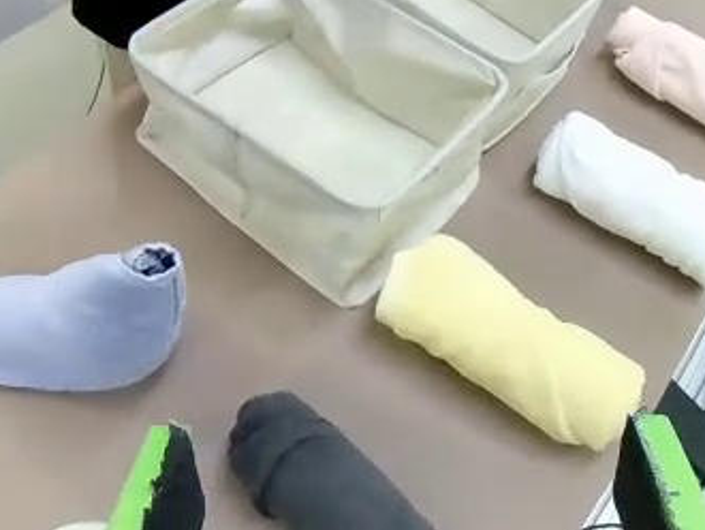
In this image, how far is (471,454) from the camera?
61.4 cm

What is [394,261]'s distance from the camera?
67.9cm

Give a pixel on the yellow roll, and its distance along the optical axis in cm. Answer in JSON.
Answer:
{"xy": [511, 340], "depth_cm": 59.3}

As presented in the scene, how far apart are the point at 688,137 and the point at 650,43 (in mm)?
121

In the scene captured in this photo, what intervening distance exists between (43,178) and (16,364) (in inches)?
8.23

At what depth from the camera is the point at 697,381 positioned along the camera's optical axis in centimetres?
84.5

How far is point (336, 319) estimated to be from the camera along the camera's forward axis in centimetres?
65.8

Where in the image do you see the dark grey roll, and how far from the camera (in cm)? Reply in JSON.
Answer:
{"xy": [349, 518], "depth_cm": 50.2}

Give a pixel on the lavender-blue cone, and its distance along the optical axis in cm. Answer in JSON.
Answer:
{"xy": [71, 319], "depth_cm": 50.9}

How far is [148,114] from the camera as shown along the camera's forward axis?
2.293ft

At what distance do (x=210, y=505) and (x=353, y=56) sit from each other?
435 millimetres

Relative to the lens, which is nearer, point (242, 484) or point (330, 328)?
point (242, 484)

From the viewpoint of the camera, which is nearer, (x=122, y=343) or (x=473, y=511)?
(x=122, y=343)

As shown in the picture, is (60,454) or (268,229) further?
(268,229)

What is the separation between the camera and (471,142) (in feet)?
2.153

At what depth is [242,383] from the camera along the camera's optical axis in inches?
24.28

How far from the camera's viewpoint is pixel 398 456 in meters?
0.605

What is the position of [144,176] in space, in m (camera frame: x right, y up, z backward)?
(-0.195, 0.081, -0.701)

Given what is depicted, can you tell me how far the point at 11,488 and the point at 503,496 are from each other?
38.8 cm

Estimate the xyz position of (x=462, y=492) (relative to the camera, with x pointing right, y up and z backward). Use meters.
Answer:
(0.086, -0.182, -0.596)
